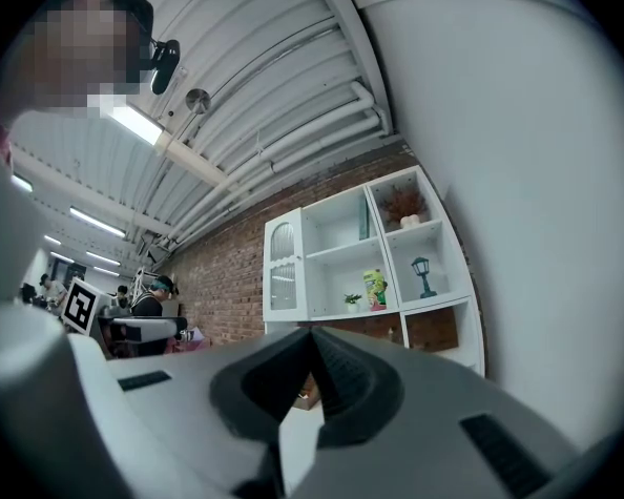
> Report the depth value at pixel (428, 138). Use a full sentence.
The range from the camera to pixel (428, 138) is 73.2 centimetres.
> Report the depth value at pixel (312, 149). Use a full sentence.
The range from the camera to pixel (312, 149) is 119.5 centimetres.
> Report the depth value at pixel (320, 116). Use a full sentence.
The range from the camera to pixel (320, 116) is 125.8 centimetres.
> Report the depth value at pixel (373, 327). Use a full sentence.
The range from the camera to pixel (373, 327) is 85.0 centimetres.
